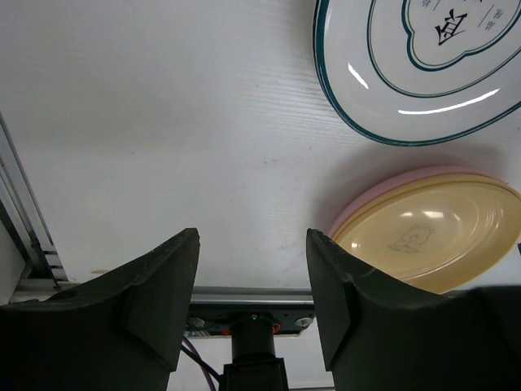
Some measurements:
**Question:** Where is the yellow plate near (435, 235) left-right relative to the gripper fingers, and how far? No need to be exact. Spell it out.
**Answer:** right twenty centimetres

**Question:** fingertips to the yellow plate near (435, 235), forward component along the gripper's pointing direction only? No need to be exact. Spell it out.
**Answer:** eleven centimetres

